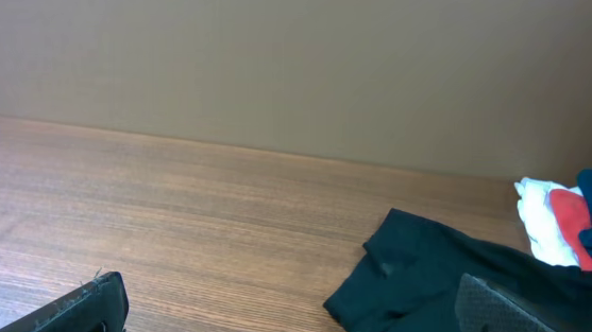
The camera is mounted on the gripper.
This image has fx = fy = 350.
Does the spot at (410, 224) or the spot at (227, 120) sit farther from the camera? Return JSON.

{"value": "spot at (227, 120)"}

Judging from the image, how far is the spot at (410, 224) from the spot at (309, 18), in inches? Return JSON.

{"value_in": 13.1}

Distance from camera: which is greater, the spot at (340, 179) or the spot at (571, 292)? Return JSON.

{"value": "spot at (340, 179)"}

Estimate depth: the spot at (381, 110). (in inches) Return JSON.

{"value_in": 22.3}

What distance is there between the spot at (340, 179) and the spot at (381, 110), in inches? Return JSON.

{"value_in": 5.2}

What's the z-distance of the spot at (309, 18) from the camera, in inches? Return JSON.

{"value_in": 20.4}

